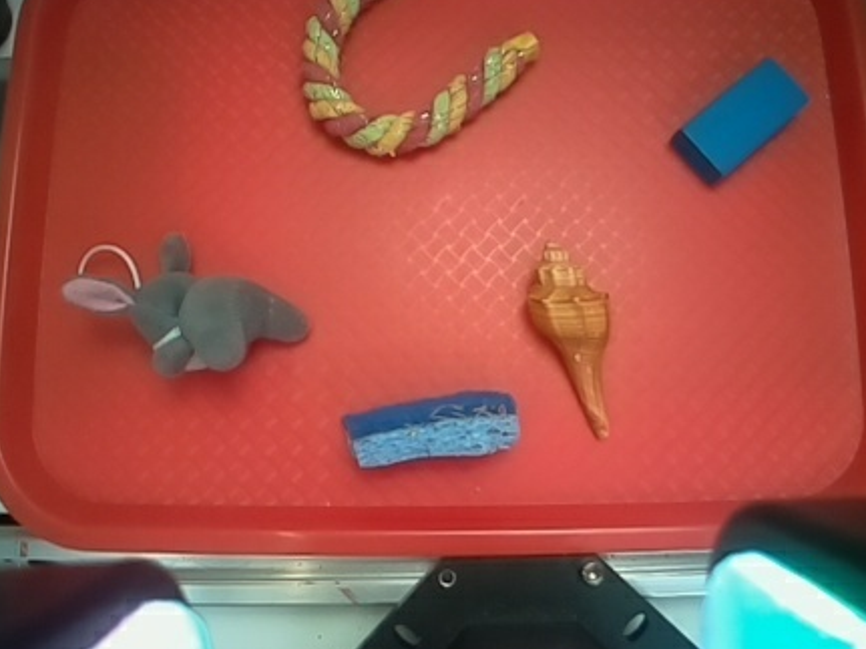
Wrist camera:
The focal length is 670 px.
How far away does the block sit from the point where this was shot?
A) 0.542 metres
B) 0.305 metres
B
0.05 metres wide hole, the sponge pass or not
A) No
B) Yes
B
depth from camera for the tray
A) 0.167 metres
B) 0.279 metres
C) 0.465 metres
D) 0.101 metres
B
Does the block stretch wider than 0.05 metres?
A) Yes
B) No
B
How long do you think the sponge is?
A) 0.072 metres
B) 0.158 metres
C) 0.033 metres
A
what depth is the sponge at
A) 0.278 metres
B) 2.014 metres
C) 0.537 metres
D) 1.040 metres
A
